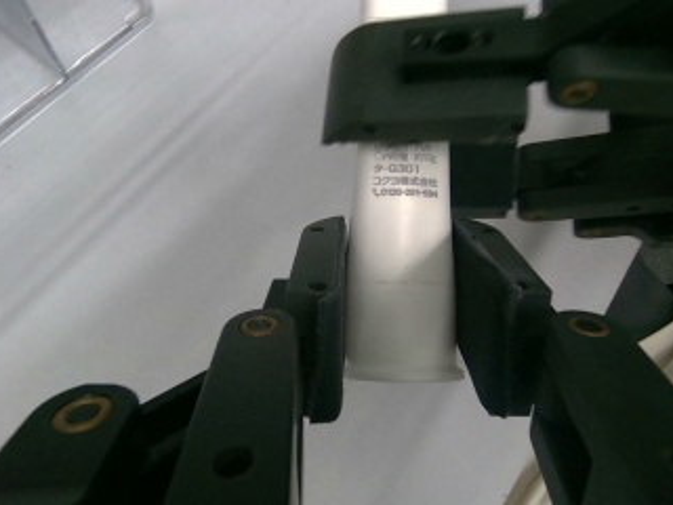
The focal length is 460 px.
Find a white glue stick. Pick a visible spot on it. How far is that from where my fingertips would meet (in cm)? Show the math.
Where the fingertips would meet: pixel (406, 260), depth ≈ 11.2 cm
White glue stick: pixel (400, 283), depth ≈ 8.8 cm
Ahead = object depth − fingertip depth = 8.8 − 11.2 = -2.4 cm
Right of the fingertips ≈ -0.3 cm
Down from the fingertips ≈ 0.4 cm
Total distance = √(ahead² + right² + down²) = √((-2.4)² + (-0.3)² + 0.4²) = 2.5 cm
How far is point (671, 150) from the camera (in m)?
0.111
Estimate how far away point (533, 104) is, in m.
0.224
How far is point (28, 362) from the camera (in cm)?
13.9
